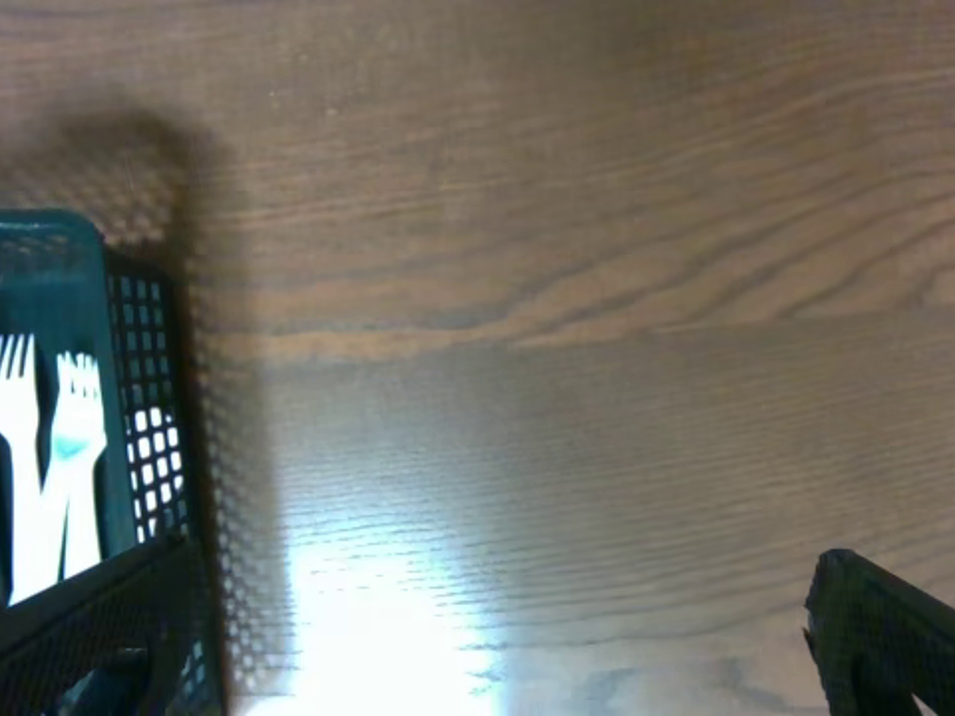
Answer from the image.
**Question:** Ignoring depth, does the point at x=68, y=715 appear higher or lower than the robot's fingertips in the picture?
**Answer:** In the picture, the point at x=68, y=715 appears lower than the robot's fingertips.

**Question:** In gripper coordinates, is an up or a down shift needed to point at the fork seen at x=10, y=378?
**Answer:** You'd move down.

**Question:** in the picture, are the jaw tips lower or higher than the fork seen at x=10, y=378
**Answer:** The jaw tips are lower in the picture.

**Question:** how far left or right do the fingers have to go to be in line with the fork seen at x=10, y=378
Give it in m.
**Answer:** 0.26 m left.

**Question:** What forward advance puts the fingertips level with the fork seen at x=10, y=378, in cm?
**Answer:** The fork seen at x=10, y=378 is 23 cm ahead.

